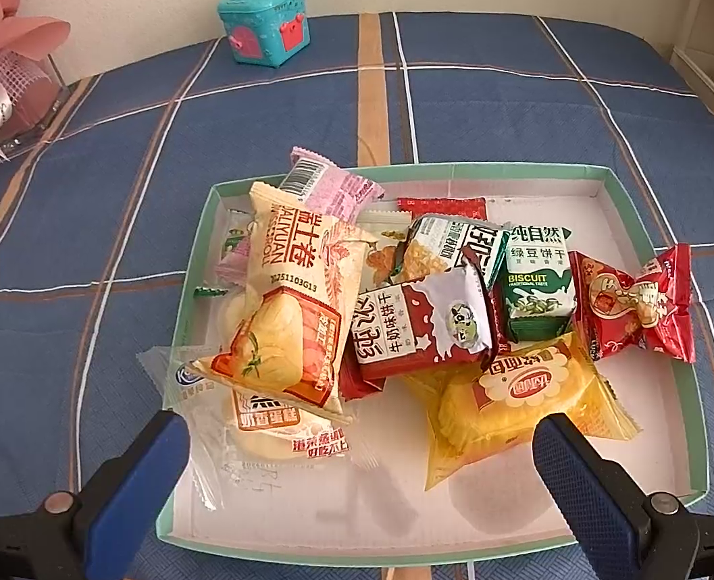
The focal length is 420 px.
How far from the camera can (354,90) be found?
0.359 meters

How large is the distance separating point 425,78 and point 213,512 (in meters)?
0.393

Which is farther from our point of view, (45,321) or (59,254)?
(59,254)

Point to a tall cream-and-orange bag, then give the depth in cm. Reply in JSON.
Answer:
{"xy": [294, 302], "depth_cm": 15.5}

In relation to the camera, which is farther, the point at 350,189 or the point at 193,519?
the point at 350,189

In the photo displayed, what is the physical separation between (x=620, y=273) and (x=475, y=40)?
33.6 centimetres

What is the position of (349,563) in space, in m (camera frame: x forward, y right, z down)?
(0.156, -0.003, 0.122)

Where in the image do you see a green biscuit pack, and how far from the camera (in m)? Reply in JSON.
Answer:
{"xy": [538, 282], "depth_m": 0.213}

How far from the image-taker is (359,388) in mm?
191

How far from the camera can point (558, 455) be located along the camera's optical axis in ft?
0.285

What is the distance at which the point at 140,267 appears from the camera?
282mm

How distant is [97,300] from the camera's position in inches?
10.66

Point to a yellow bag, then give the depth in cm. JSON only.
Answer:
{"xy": [519, 404], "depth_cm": 16.3}

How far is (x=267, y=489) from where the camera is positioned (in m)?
0.198

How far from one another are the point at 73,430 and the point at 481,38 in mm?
542

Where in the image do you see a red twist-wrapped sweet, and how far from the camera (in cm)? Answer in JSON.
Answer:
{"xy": [636, 307], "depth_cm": 18.4}

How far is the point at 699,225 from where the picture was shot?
25.6 cm

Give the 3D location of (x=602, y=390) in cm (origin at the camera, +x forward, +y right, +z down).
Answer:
(16.1, 11.2, 4.6)

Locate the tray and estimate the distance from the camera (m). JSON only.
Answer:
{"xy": [606, 216], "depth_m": 0.263}

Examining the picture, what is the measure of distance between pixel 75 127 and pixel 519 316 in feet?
1.741

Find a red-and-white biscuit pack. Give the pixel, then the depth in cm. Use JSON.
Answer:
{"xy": [421, 329], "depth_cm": 17.9}

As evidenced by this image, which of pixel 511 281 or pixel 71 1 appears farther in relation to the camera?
pixel 71 1

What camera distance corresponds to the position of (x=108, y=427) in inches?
8.69
